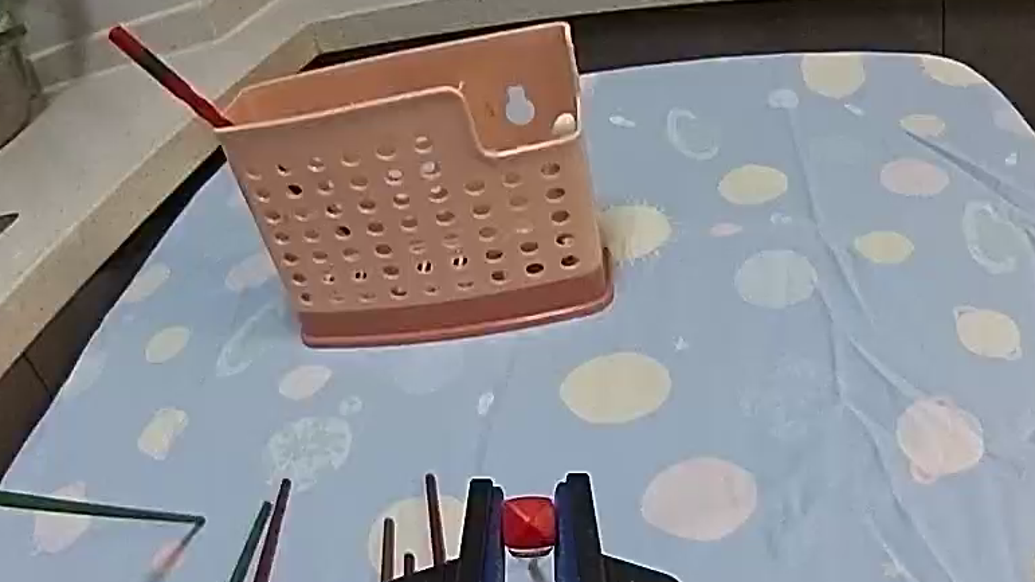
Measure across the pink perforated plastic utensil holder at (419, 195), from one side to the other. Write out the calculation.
Real span ≈ 16.0 cm
Edges: (388, 54), (443, 337)
Apparent span = √((443 − 388)² + (337 − 54)²) = 288 px
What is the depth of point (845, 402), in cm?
36.3
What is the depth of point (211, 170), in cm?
75.1
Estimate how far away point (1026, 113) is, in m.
0.753
